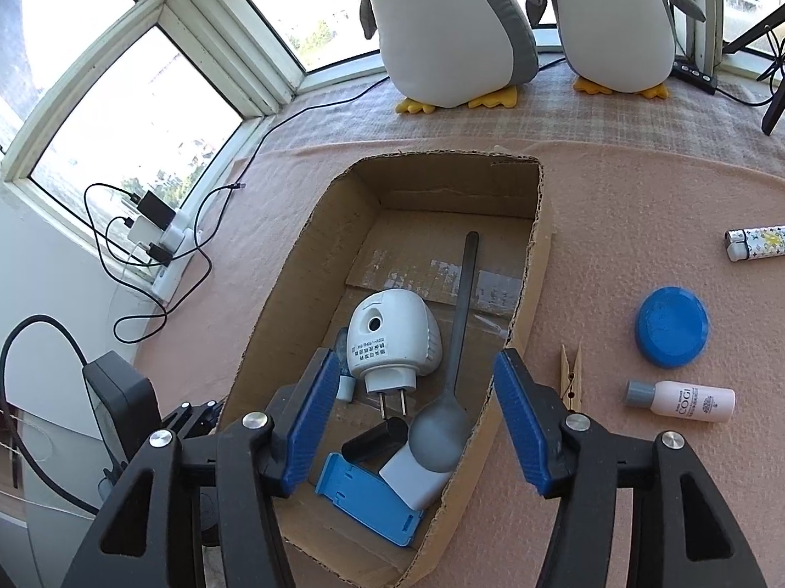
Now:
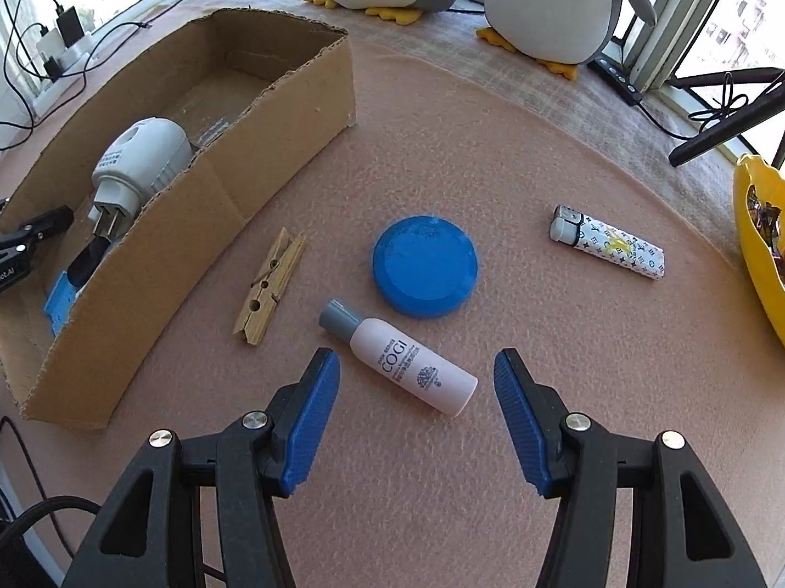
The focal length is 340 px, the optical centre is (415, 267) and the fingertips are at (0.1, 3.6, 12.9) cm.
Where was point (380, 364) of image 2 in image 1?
[677, 411]
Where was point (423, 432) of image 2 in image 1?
[706, 442]
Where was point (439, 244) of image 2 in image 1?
[678, 308]
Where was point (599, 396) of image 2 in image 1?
out of view
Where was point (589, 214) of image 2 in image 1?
[746, 226]
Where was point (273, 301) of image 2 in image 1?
[580, 403]
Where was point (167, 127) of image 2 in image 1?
[404, 299]
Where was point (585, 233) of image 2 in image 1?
[751, 245]
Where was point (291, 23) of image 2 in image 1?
[463, 159]
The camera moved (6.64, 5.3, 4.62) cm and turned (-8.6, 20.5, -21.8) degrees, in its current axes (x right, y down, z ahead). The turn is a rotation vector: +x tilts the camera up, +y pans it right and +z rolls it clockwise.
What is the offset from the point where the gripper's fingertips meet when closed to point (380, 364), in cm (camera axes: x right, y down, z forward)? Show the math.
Match in image 1: (677, 411)
Lens distortion: too large to triangulate
Estimated depth ≈ 13.3 cm
Right of the camera = (x - centre x) × depth / focal length = (380 - 415) × 13.3 / 340 = -1.4 cm
Down from the camera = (y - centre y) × depth / focal length = (364 - 267) × 13.3 / 340 = 3.8 cm
Offset = (right, down, depth) - fingertips = (-1.4, 3.8, 13.3) - (0.1, 3.6, 12.9) = (-1.5, 0.2, 0.4) cm
If I closed now, would that point be between the fingertips? yes
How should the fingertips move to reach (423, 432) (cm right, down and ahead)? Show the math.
Match in image 1: (706, 442)
Lens distortion: too large to triangulate
Estimated depth ≈ 13.7 cm
Right of the camera ≈ 0.3 cm
Down from the camera ≈ 7.3 cm
Offset = (right, down, depth) - fingertips = (0.3, 7.3, 13.7) - (0.1, 3.6, 12.9) = (0.2, 3.7, 0.8) cm
If I closed now, would that point be between the fingertips? no
